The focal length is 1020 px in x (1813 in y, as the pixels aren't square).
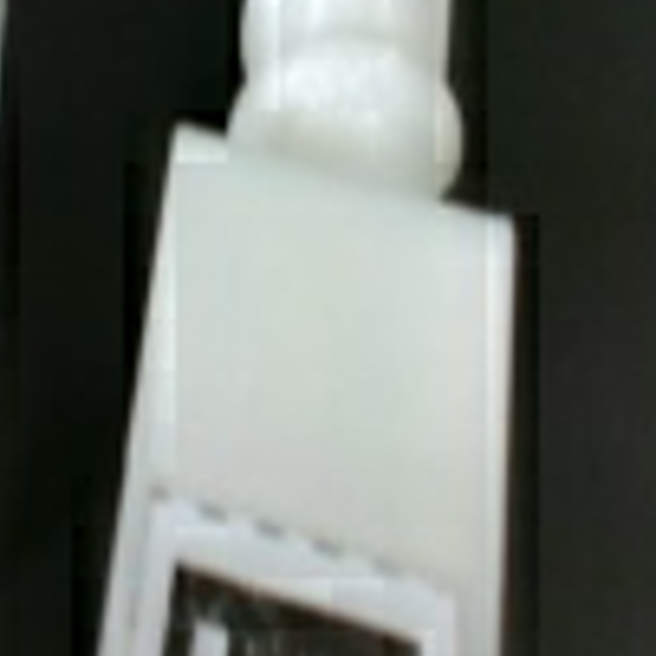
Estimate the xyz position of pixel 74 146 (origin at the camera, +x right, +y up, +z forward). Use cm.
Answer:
(-3.1, 1.3, 12.4)

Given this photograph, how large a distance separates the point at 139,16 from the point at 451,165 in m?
0.05

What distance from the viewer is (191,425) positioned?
0.08 metres

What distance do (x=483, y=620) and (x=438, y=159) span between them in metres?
0.03

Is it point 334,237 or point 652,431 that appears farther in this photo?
point 652,431

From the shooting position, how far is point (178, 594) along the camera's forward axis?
8.1 centimetres

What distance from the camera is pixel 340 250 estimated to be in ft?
0.29

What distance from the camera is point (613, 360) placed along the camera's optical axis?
0.12 meters

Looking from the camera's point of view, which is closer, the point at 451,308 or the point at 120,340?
the point at 451,308

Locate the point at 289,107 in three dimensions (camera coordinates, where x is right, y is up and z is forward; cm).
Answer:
(-0.4, 1.2, 9.9)

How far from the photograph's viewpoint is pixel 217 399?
0.279 ft

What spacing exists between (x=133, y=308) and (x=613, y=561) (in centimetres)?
5.6

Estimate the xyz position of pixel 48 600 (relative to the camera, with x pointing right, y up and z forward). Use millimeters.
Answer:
(-30, -17, 110)

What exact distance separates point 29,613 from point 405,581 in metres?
0.05

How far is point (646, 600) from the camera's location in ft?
0.38

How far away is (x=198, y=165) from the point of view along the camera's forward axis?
3.54 inches

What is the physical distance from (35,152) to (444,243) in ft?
0.19

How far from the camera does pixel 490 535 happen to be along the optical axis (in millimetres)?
84

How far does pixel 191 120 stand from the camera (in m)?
0.13

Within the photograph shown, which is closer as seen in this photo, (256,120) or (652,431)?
(256,120)
